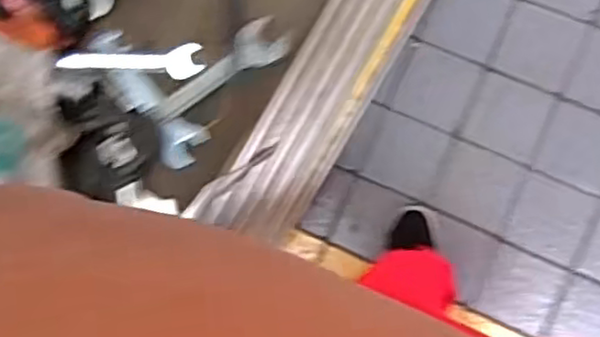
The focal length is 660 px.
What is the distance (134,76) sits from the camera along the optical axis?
43.1cm

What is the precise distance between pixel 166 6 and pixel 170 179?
11.4 cm

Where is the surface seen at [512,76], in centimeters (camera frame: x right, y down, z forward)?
(42.2, -18.4, 134.1)

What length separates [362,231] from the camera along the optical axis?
135.8 centimetres

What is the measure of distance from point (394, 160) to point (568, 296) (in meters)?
0.431

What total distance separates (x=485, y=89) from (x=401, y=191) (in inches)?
10.45

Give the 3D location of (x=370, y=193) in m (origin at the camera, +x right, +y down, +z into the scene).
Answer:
(0.141, 0.051, 1.366)

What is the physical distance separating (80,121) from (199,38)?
95 millimetres

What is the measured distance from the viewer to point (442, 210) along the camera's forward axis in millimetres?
1346

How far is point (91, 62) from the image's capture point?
1.392 ft

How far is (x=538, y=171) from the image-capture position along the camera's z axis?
132.8 cm

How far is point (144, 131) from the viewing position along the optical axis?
421 millimetres

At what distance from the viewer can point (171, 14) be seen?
0.430 meters

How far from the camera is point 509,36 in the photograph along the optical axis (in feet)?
4.415

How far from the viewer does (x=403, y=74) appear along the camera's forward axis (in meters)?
1.348

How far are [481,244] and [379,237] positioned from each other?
20.2 cm

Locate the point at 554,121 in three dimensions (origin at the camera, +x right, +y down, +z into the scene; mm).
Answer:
(501, -93, 1332)
